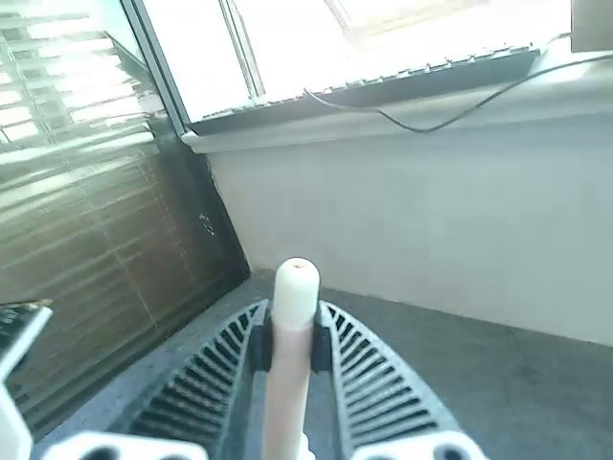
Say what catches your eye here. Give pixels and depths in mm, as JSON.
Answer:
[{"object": "white pen", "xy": [294, 288], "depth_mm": 121}]

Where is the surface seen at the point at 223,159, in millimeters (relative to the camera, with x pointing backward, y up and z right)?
(-687, 113, -151)

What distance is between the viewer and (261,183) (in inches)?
25.89

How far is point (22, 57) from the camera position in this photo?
56.6 cm

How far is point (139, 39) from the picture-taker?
64.9cm

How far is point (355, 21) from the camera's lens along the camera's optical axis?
0.877 meters

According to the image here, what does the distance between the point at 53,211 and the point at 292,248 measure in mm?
343

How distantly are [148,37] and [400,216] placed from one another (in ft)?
1.530

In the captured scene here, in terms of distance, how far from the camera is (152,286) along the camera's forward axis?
70.1 centimetres

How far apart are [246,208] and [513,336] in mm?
439

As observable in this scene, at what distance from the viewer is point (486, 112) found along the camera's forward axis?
1.212 ft

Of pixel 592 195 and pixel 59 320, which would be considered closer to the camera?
pixel 592 195

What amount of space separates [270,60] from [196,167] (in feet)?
0.854

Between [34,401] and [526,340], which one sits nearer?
[526,340]

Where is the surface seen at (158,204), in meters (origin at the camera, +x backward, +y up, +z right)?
(-0.697, 0.042, -0.257)

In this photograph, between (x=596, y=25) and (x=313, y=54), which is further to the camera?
(x=313, y=54)

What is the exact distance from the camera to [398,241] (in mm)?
543

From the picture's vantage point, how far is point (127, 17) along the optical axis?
639mm
